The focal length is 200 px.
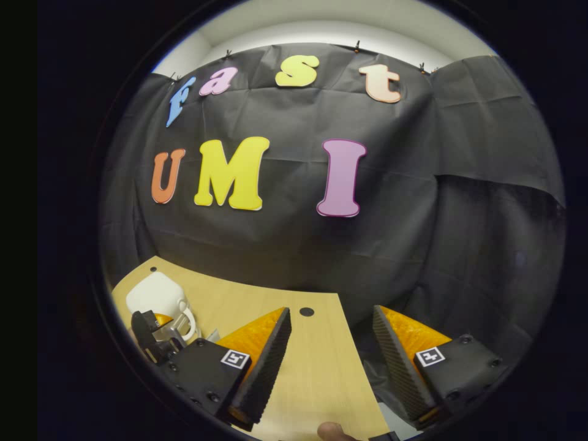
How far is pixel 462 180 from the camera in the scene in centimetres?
61.8

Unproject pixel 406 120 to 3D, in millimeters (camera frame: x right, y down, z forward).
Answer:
(456, -515, 670)

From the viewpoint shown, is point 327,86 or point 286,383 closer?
point 286,383

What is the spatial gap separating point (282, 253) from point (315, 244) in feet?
0.431

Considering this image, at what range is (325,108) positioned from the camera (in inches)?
26.53

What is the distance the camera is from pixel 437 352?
0.050 m

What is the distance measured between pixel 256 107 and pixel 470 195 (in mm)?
969

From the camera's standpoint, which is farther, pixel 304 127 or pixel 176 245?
pixel 176 245

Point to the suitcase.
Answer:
(154, 294)

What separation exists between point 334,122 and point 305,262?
63.3cm

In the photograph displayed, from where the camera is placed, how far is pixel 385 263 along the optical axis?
0.773 metres

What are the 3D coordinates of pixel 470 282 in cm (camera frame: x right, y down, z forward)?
(71.9, 27.5, 55.0)

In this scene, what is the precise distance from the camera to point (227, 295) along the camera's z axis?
2.375 ft

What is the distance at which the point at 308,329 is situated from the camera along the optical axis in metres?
0.570

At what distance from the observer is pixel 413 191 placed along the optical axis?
0.737m

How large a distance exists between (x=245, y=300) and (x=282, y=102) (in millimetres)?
892

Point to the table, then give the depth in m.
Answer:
[313,380], 0.344 m

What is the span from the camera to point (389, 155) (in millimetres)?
708
